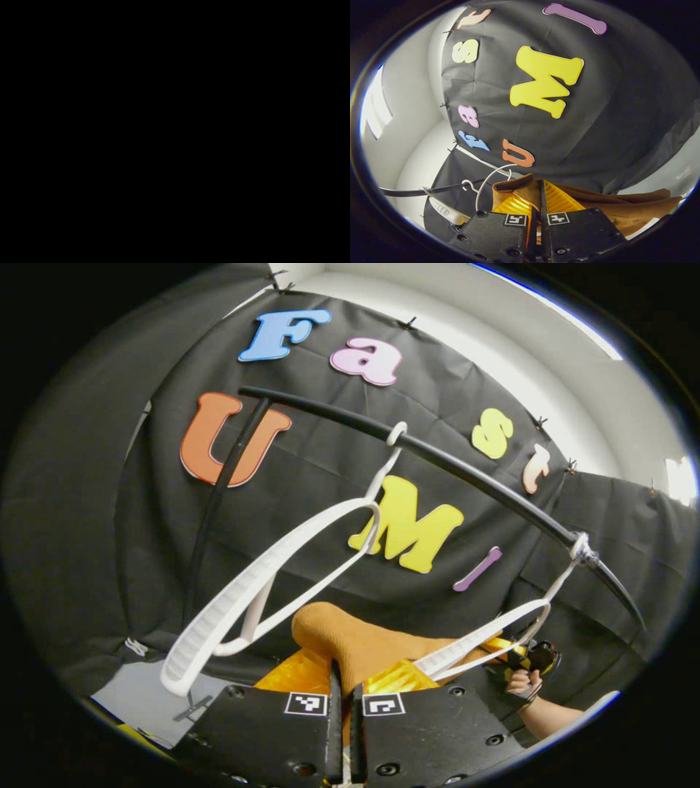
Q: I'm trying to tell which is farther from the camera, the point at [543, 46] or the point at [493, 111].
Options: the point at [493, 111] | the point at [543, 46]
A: the point at [493, 111]
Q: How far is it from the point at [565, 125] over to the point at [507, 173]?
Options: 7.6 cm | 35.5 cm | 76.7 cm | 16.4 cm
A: 76.7 cm
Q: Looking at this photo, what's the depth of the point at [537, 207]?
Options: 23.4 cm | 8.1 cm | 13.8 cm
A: 8.1 cm
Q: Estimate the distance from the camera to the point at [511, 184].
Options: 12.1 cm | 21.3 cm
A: 12.1 cm
